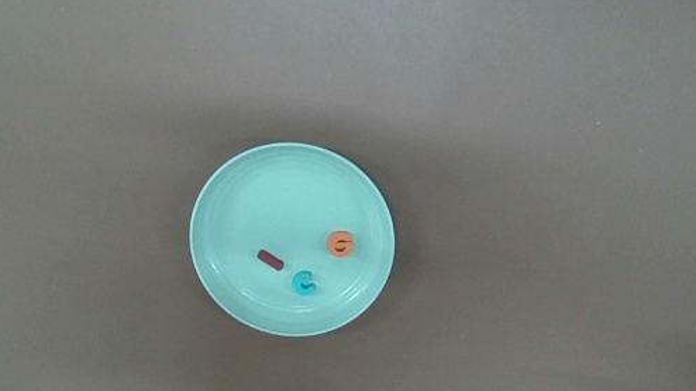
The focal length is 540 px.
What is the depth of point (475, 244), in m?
0.53
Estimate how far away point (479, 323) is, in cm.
55.6
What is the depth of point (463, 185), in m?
0.51
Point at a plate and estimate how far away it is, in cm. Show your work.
Position in the image: (279, 198)
Endpoints: (191, 239), (393, 239)
Size in the image = 393 − 191 = 202 px
True size ≈ 19.6 cm
Depth = focal length × true size ÷ size in the image = 540 × 19.6 ÷ 202 = 52.4 cm
